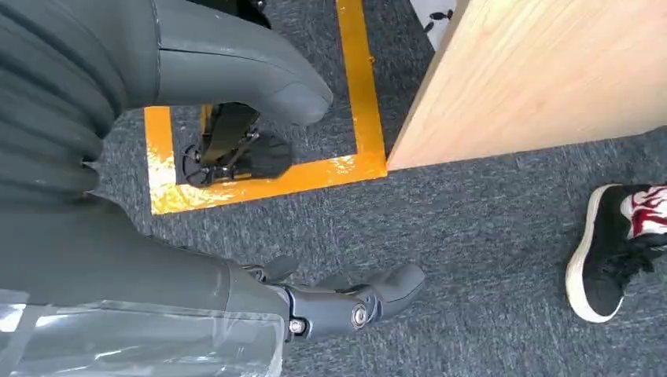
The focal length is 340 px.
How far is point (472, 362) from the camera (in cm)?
68.7
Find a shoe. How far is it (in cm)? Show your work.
Position in the image: (624, 241)
Opposite edges: (596, 322), (641, 185)
Apparent size = √((641 - 596)² + (322 - 185)²) = 144 px
Real size ≈ 27.5 cm
Distance = focal length × real size / apparent size = 340 × 27.5 / 144 = 64.9 cm
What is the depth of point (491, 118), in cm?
50.4
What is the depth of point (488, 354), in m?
0.69
